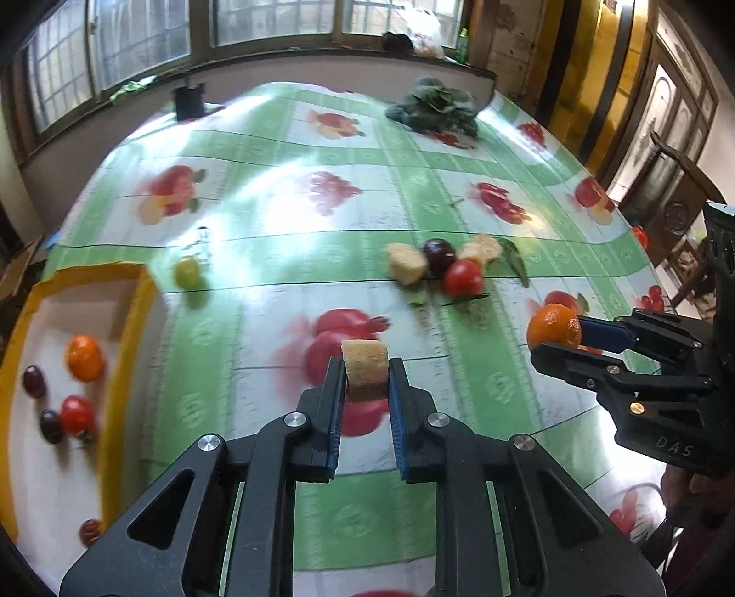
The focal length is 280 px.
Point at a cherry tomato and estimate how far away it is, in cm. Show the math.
Location: (463, 278)
Edge pixels: (460, 259), (464, 296)
Size in pixels = √((464 − 460)² + (296 − 259)²) = 37 px
Physical size ≈ 2.8 cm
Distance = focal length × physical size ÷ size in pixels = 280 × 2.8 ÷ 37 = 21.2 cm
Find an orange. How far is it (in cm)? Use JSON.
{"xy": [555, 322], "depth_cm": 12.9}
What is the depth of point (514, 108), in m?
0.434
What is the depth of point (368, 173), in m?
0.321
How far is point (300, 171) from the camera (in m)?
0.313
